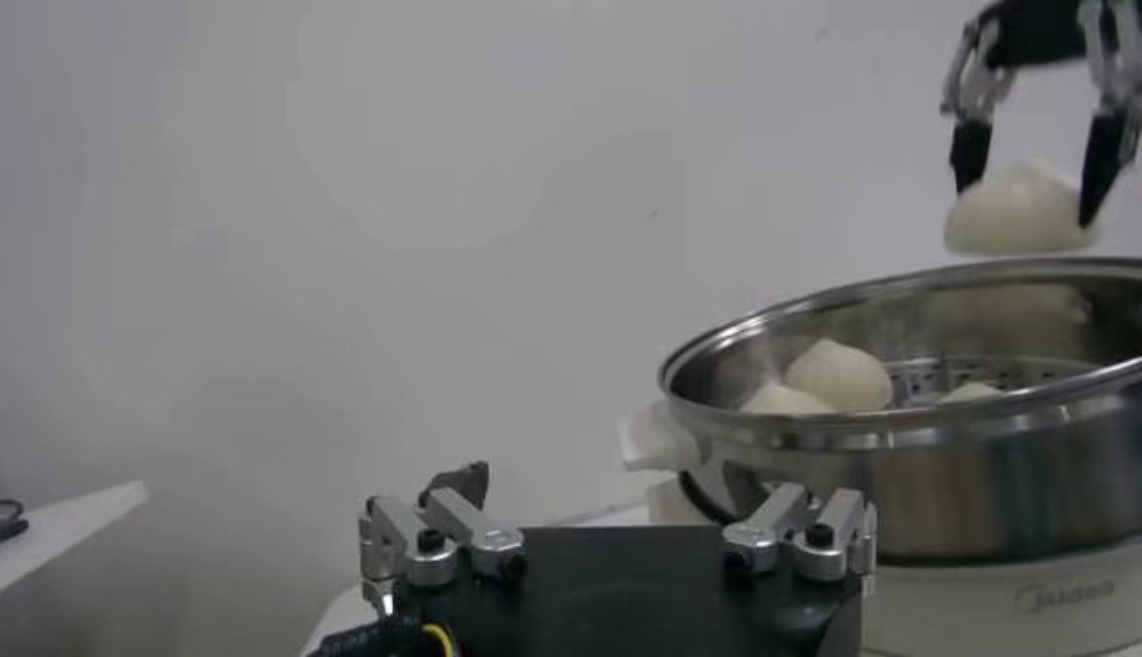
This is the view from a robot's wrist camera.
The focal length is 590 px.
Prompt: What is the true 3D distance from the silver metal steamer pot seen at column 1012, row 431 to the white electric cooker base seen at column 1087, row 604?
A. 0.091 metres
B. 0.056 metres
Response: A

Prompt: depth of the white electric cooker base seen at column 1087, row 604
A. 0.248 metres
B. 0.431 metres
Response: A

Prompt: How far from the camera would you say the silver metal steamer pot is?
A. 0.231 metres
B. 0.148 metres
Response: A

